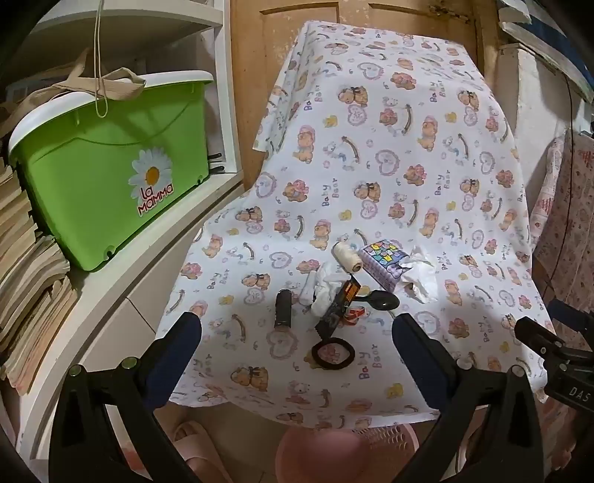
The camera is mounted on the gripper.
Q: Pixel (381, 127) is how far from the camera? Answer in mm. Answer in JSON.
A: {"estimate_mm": 246}
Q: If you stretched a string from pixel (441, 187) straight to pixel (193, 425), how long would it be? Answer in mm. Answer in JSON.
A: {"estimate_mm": 731}
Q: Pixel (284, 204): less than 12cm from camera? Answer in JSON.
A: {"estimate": false}
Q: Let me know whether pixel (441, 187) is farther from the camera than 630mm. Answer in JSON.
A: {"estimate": false}
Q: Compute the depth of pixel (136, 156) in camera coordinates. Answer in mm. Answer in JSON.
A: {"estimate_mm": 290}
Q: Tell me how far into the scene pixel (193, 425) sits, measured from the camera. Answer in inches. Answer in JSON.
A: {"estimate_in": 16.1}
